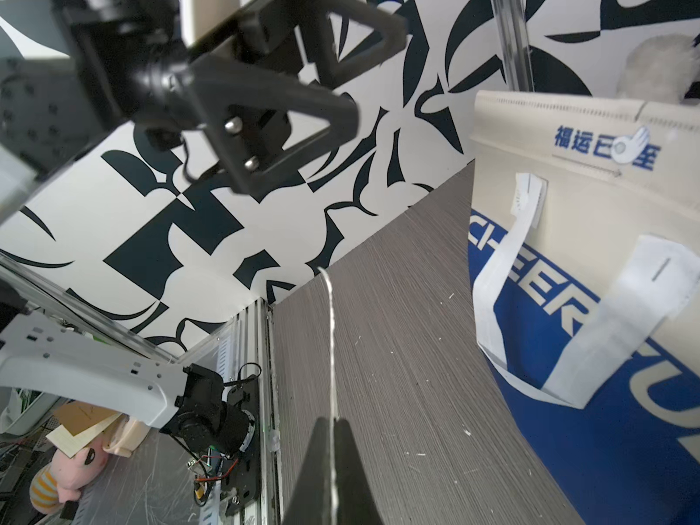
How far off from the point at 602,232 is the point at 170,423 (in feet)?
1.622

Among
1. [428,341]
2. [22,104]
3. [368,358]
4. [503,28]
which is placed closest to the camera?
[22,104]

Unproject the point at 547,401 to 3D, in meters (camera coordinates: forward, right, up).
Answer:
(0.202, 0.133, -0.087)

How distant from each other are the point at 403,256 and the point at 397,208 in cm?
19.3

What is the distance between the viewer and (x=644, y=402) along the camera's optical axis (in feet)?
0.478

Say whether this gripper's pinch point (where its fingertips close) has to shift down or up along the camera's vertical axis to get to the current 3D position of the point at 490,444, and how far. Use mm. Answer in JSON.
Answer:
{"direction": "down", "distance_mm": 128}

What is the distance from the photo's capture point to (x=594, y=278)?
0.161 m

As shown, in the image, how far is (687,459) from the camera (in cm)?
13.4

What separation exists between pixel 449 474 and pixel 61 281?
81.0 cm

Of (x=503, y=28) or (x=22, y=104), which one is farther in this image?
(x=503, y=28)

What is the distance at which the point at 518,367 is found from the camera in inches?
8.50

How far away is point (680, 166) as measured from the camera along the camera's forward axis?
4.59 inches

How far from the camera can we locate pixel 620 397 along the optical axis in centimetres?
15.7

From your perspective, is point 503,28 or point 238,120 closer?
point 238,120

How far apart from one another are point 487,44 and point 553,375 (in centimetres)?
62.9

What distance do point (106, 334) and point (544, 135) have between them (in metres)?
0.884

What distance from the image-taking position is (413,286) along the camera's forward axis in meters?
0.505

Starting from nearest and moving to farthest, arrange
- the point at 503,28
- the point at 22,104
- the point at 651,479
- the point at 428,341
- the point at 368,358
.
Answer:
the point at 651,479 → the point at 22,104 → the point at 428,341 → the point at 368,358 → the point at 503,28

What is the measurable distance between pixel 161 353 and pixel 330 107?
853mm

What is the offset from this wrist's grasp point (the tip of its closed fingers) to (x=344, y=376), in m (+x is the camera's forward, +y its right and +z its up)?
(0.372, -0.007, -0.117)

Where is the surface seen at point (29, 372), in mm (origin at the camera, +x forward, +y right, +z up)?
(298, -339, -109)

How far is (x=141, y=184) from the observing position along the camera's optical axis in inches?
22.07

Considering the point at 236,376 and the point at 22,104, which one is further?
the point at 236,376

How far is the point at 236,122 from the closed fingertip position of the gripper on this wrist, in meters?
0.145

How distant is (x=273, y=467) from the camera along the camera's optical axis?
0.436 m

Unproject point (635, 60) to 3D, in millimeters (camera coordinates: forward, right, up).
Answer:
(384, 359, 237)

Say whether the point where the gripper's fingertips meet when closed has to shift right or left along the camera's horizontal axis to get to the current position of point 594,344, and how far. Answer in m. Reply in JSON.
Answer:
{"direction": "right", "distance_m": 0.137}
